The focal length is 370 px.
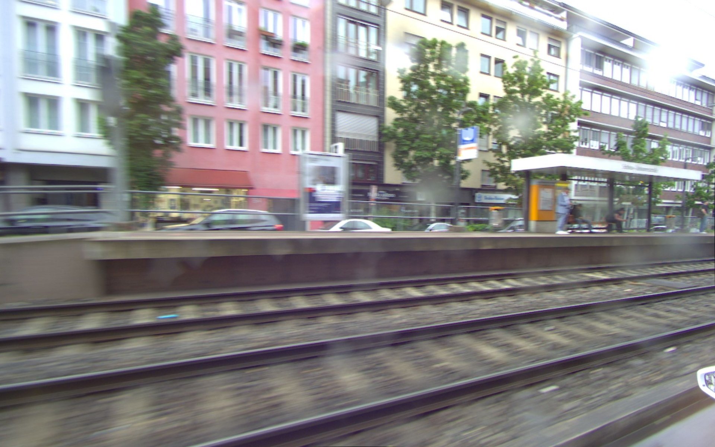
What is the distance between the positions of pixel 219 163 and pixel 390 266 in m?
12.7

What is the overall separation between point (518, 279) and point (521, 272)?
622 mm

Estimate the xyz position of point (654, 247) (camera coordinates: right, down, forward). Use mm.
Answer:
(13359, 922, 16663)

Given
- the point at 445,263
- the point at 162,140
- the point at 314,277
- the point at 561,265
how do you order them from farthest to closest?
1. the point at 162,140
2. the point at 561,265
3. the point at 445,263
4. the point at 314,277

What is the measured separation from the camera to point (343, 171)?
422 inches

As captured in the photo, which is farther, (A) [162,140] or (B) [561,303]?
(A) [162,140]

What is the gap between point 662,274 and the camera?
431 inches

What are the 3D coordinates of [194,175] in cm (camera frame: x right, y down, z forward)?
(-794, -233, 1759)

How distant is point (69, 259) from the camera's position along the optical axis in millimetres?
6492

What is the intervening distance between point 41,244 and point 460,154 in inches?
445

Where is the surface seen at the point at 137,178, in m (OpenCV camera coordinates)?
(-8.41, -1.73, 13.85)

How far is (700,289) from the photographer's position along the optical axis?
28.7 ft

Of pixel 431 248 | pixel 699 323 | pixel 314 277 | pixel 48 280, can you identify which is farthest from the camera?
pixel 431 248

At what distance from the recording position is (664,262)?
540 inches

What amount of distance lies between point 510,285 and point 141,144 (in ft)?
44.8

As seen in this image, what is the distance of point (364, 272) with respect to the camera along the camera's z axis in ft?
31.2

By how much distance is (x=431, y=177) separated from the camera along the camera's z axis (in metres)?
21.2

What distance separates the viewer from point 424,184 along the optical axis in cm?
2498

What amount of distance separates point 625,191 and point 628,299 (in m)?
30.2

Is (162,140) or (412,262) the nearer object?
(412,262)

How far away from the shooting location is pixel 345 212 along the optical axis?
10.7m

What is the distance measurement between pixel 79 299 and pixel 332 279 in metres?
4.98

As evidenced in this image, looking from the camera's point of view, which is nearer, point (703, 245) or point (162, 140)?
point (162, 140)
